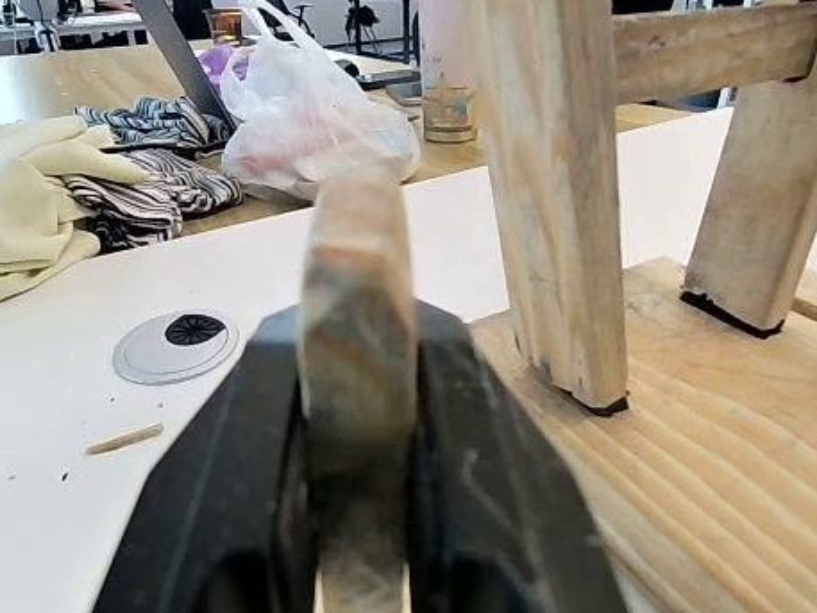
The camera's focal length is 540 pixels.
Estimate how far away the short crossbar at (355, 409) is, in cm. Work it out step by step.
Real span ≈ 1.3 cm
Endpoints: (303, 409), (415, 409)
Apparent span = 415 − 303 = 112 px
Distance = focal length × real span ÷ apparent span = 540 × 1.3 ÷ 112 = 6.3 cm
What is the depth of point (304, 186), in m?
0.35
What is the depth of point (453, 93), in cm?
51.4
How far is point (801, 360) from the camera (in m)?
0.18
